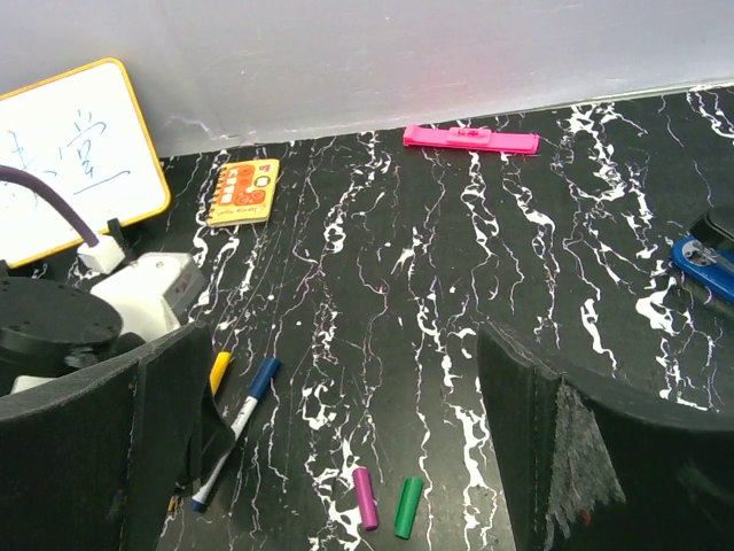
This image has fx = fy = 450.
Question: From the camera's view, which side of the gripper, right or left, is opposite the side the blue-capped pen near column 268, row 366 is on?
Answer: right

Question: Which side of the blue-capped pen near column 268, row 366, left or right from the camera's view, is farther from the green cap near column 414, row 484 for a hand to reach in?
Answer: left

